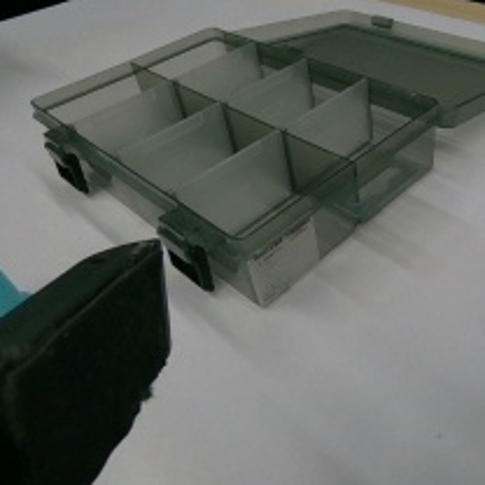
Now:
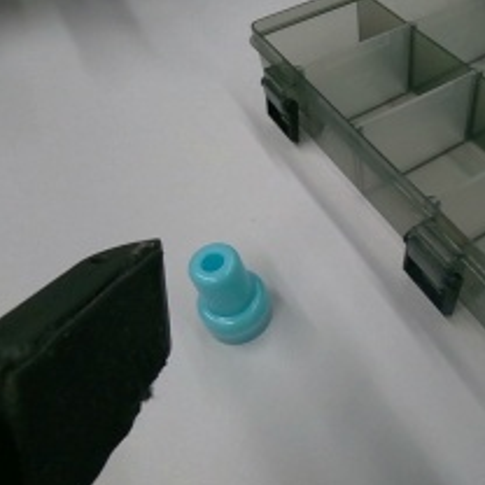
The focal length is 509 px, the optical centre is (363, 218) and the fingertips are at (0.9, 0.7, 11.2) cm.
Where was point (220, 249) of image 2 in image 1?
out of view
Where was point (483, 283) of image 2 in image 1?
[218, 248]
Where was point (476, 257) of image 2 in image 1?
[204, 226]
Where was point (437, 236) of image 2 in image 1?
[176, 220]
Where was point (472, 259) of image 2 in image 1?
[201, 228]
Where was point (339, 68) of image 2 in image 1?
[107, 120]
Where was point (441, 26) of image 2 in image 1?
[197, 78]
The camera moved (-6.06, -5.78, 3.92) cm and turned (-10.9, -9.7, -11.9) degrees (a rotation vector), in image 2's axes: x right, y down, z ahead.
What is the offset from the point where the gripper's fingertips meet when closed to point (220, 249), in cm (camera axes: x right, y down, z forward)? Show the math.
Match in image 1: out of view, so can't triangulate
Depth by eye ~ 17.4 cm
Right of the camera = (x - centre x) * depth / focal length = (220 - 363) * 17.4 / 509 = -4.9 cm
Down from the camera = (y - centre y) * depth / focal length = (249 - 218) * 17.4 / 509 = 1.1 cm
From the fingertips = (right, down, depth) - fingertips = (-4.9, 1.1, 17.4) - (0.9, 0.7, 11.2) = (-5.8, 0.4, 6.2) cm
Between the fingers? no
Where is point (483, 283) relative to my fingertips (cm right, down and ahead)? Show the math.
Match in image 1: (218, 248)
Lens distortion: small
Without the rotation = (218, 248) rotated by (10.9, 9.7, 11.9) degrees = (313, 131)
Shift in x = 313 - 483 = -170 px
Pixels from centre = 313 - 363 = -50 px
Depth = (focal length * move right - pixels from centre * move ahead) / shift = (509 * (-6.06) - (-50) * 3.92) / (-170) = (-3084.54 - (-196)) / (-170) = -2888.54 / (-170) = 17.0 cm
Right of the camera = (x - centre x) * depth / focal length = (483 - 363) * 17.0 / 509 = 4.0 cm
Down from the camera = (y - centre y) * depth / focal length = (283 - 218) * 17.0 / 509 = 2.2 cm
From the fingertips = (right, down, depth) - fingertips = (4.0, 2.2, 17.0) - (0.9, 0.7, 11.2) = (3.1, 1.5, 5.8) cm
Between the fingers? no
